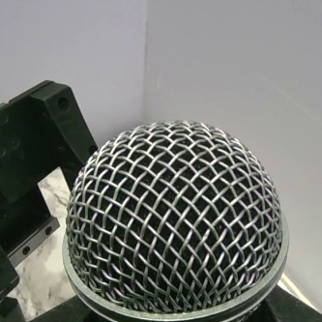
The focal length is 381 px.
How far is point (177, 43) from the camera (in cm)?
57.0
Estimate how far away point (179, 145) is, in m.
0.082
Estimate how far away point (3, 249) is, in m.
0.230
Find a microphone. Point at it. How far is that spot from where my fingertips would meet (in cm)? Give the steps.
Where the fingertips would meet: pixel (189, 265), depth ≈ 14.9 cm
Microphone: pixel (175, 218), depth ≈ 7.5 cm
Ahead = object depth − fingertip depth = 7.5 − 14.9 = -7.4 cm
Right of the fingertips ≈ 0.0 cm
Down from the fingertips ≈ -1.9 cm
Distance = √(ahead² + right² + down²) = √((-7.4)² + 0.0² + (-1.9)²) = 7.6 cm
